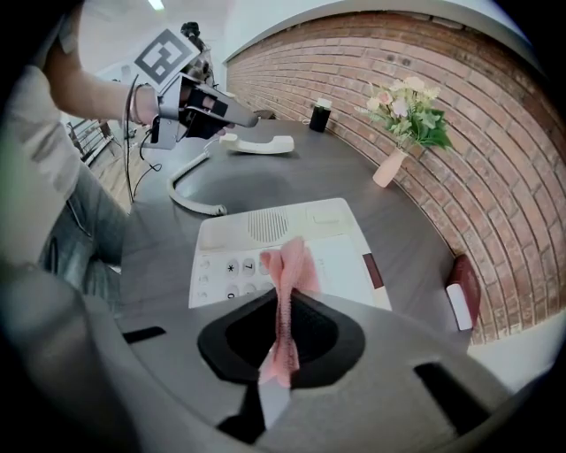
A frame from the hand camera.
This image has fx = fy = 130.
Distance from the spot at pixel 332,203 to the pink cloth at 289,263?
110 millimetres
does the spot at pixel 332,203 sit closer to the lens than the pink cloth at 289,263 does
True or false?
False
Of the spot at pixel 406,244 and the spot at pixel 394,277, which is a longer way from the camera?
The spot at pixel 406,244
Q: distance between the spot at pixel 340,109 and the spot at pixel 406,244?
685 millimetres
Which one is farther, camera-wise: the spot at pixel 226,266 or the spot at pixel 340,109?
The spot at pixel 340,109
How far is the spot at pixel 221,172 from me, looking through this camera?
274 millimetres
